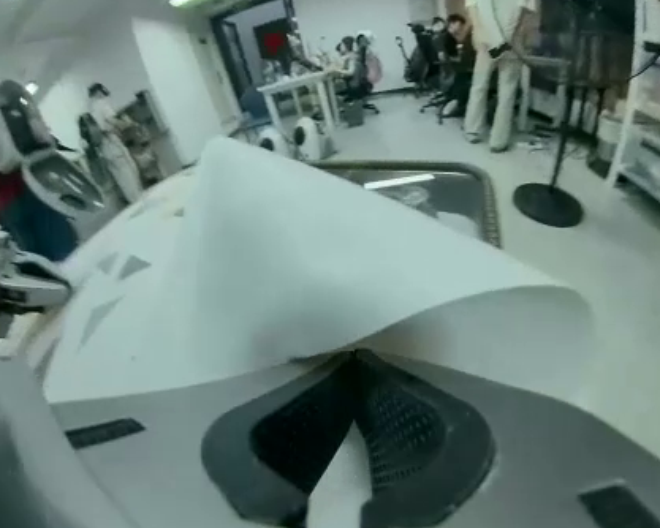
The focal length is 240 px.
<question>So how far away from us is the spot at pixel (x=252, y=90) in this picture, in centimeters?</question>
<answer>221.2</answer>
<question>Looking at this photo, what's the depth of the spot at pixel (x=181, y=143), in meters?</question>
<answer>2.888</answer>
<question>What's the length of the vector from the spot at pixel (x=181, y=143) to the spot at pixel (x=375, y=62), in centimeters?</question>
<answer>293.6</answer>
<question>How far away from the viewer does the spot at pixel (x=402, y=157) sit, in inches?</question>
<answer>68.6</answer>
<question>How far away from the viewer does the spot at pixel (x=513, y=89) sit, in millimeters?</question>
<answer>1094</answer>
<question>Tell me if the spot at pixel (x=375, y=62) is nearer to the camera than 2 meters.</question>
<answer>no</answer>
